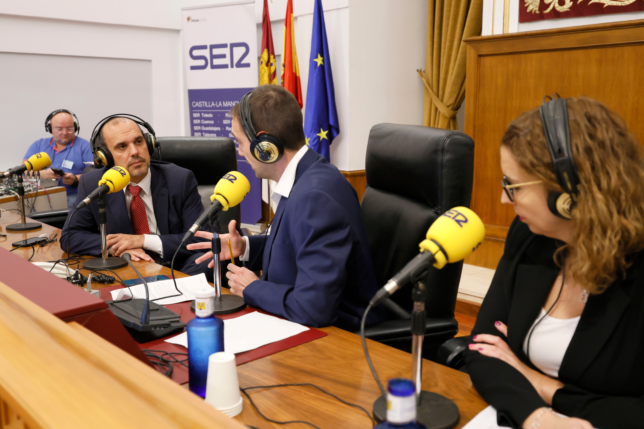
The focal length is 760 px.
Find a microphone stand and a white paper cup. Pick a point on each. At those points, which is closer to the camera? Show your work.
Microphone stand: pixel (219, 298), depth ≈ 167.8 cm
White paper cup: pixel (223, 384), depth ≈ 115.6 cm
Comparison: 115.6 < 167.8
Closer to the camera: white paper cup
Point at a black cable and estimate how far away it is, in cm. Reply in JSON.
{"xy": [546, 314], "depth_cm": 137.8}
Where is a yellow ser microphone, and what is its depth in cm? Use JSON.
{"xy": [439, 248], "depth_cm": 113.9}
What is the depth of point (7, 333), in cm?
83.7
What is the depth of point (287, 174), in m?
1.790
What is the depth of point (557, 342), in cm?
134.0
